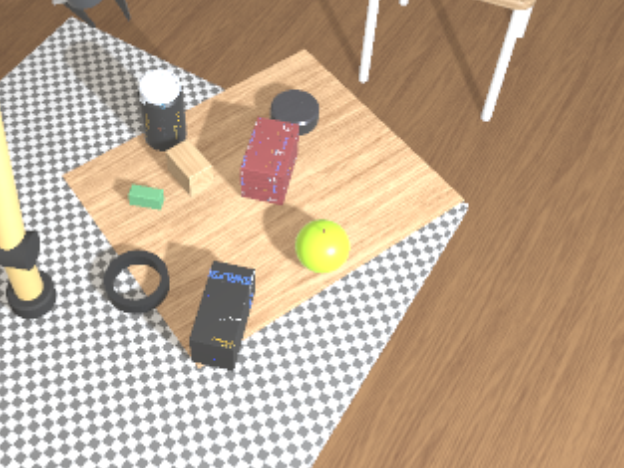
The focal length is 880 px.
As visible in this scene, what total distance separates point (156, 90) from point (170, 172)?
14.9 centimetres

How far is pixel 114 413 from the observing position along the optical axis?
1237mm

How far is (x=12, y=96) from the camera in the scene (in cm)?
155.0

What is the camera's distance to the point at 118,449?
3.968ft

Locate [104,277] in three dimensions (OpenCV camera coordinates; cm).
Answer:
(-31.6, 6.8, 132.5)

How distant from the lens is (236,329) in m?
1.237

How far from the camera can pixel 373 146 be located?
152.4 cm

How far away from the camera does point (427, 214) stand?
4.763 ft

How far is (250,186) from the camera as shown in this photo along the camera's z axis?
142.0 centimetres

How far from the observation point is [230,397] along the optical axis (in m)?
1.261

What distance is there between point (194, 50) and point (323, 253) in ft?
5.233

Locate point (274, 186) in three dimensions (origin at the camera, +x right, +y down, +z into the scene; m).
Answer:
(-0.061, -0.077, 1.406)

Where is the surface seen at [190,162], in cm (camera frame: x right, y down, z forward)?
(-19.8, -11.7, 141.9)

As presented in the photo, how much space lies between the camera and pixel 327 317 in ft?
4.395
